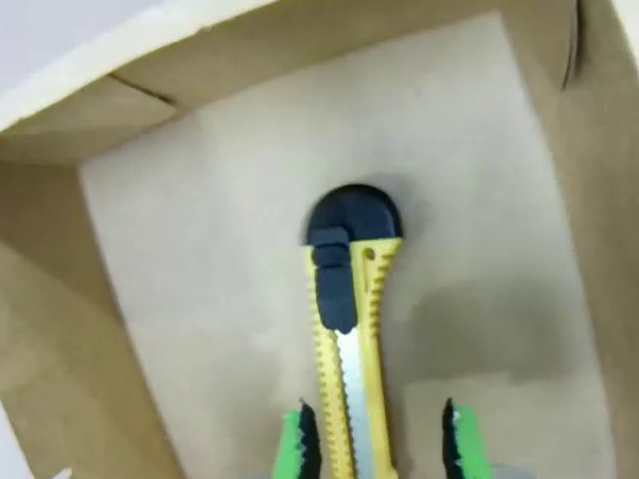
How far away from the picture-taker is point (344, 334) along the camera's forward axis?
0.569ft

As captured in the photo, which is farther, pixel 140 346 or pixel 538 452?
pixel 140 346

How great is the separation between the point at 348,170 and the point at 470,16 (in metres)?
0.073

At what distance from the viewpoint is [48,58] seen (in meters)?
0.214

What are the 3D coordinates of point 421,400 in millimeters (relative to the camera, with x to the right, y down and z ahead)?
(38, 60, 187)

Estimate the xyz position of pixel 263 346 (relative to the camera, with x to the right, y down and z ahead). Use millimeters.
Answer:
(-22, 41, 198)

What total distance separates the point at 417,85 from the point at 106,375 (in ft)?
0.512

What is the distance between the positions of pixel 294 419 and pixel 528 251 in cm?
10.3

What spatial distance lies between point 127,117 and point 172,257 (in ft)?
0.199

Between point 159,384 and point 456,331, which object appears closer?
point 456,331

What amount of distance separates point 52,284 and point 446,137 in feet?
0.489

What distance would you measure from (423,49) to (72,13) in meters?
0.160

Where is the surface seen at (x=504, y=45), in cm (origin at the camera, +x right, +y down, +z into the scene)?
(6.6, -7.3, 17.6)

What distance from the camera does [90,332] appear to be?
0.596 ft

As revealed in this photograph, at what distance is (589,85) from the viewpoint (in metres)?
0.121

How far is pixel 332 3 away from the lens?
119mm

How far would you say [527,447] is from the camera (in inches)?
7.11

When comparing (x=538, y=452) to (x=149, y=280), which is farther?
(x=149, y=280)

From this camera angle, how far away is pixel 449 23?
0.177 meters

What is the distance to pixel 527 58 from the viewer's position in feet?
0.537

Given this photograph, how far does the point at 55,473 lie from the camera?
13.4cm
